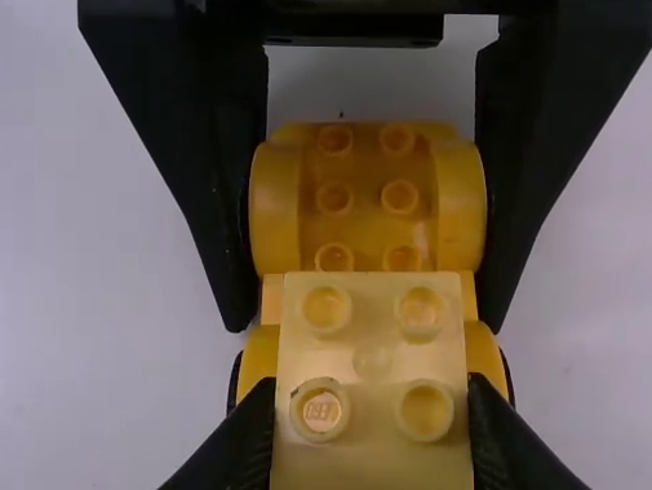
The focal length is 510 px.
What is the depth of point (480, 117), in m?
0.131
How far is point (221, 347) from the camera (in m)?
0.134
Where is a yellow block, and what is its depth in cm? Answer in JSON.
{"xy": [372, 413], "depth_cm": 8.1}
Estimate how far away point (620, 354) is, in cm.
13.4
